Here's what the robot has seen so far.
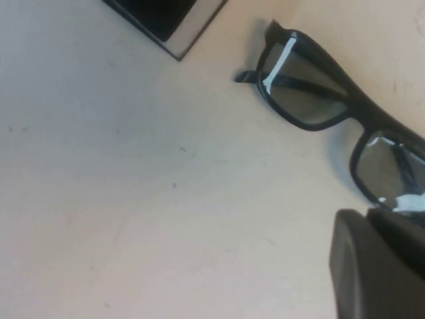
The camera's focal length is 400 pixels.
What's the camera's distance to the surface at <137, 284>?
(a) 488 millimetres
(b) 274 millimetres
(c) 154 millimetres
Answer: b
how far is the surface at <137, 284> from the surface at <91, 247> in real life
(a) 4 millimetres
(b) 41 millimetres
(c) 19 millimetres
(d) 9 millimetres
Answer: b
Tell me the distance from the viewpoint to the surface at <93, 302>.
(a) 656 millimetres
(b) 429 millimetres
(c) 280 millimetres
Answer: c
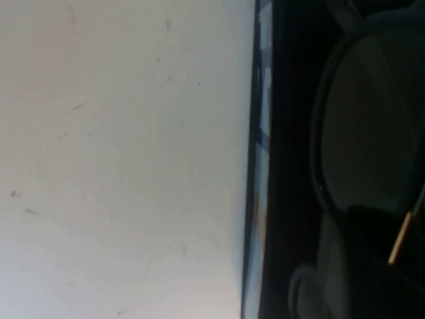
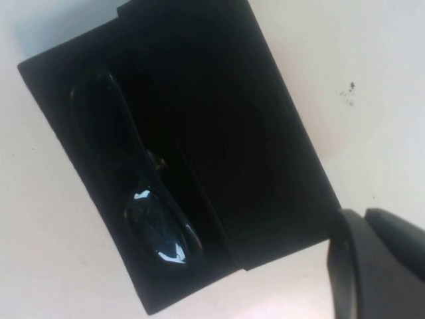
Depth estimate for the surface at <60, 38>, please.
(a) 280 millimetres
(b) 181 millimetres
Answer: a
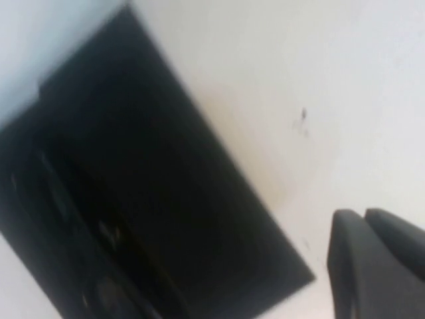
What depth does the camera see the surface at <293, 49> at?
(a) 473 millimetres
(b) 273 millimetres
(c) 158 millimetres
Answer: b
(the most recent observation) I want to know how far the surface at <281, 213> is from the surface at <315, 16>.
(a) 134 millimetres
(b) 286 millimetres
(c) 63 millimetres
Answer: a
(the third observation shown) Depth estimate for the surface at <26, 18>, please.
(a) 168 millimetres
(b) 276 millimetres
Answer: b
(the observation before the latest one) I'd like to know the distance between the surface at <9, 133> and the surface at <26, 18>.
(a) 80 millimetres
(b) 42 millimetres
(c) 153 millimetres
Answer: a
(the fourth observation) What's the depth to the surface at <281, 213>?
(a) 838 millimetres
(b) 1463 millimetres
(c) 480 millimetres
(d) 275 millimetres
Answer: d
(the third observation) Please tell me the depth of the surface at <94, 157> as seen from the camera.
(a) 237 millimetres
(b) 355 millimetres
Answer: a
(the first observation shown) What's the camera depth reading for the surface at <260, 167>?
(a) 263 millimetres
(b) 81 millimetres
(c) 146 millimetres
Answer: a
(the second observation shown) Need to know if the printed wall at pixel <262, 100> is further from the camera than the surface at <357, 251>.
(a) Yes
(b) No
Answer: a
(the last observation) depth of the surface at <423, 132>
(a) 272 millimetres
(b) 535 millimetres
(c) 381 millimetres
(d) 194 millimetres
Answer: a
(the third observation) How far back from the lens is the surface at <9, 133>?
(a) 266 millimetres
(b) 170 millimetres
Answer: a
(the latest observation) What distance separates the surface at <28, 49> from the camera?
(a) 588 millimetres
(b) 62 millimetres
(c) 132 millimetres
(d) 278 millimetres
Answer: d
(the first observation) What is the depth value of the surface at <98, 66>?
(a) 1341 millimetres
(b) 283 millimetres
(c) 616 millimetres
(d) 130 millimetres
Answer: b
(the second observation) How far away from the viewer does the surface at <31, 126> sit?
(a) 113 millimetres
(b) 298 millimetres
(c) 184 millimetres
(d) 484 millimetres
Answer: c
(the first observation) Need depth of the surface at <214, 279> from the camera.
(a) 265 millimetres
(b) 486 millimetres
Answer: a
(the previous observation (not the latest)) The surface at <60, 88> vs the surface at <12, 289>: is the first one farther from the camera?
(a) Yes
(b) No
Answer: b
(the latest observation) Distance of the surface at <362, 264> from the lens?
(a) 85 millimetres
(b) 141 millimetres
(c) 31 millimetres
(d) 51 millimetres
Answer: a
